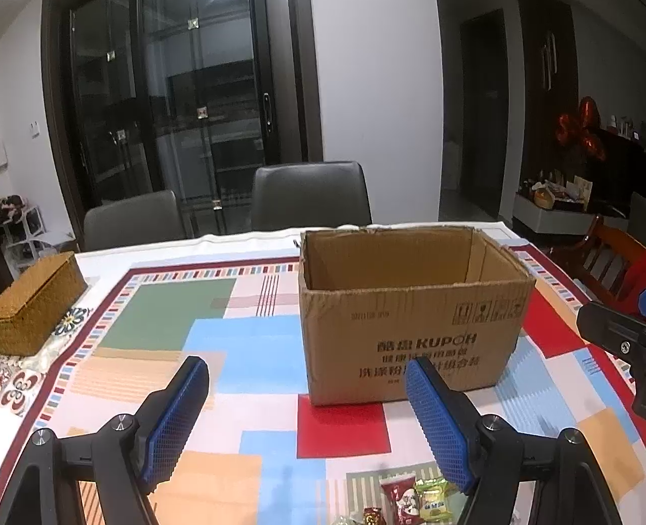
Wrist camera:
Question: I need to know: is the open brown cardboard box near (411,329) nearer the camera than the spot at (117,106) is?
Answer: yes

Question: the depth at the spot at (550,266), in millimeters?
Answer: 555 millimeters

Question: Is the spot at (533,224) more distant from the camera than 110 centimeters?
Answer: yes

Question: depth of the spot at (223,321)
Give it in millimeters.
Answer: 459 millimeters

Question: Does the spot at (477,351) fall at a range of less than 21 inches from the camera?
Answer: yes

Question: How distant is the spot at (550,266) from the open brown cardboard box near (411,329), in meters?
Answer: 0.52 meters

